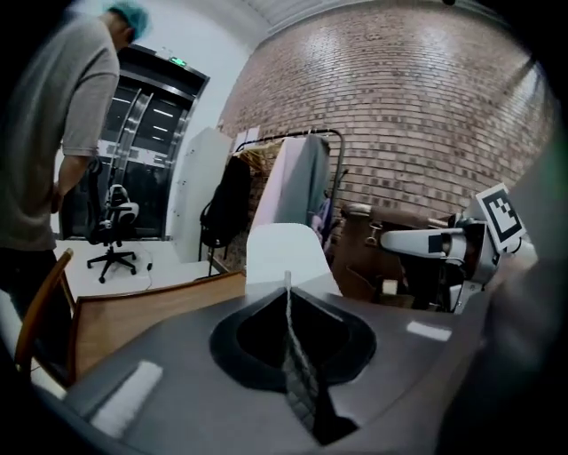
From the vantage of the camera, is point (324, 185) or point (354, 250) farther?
point (324, 185)

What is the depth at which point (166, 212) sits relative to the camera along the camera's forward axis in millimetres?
1936

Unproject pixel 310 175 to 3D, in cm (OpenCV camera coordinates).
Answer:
(10.8, -20.8, 54.4)

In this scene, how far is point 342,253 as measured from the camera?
39.8 centimetres

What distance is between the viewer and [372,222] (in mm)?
316

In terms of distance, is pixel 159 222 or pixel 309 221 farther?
pixel 159 222

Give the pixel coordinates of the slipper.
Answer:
(284, 253)

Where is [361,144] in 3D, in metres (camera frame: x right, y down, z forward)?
(0.526, -0.549, 0.765)

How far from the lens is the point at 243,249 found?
4.622 feet

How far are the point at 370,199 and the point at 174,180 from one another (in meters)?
2.79

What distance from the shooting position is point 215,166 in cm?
159.3

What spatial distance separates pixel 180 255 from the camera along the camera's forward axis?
62.92 inches

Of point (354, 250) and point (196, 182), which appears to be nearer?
point (354, 250)

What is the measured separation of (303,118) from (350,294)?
1.36 m

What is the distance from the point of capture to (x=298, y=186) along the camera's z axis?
1.654 ft

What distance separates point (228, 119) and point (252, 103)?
2.031 ft

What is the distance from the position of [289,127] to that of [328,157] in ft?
2.22

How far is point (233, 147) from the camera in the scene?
1648mm
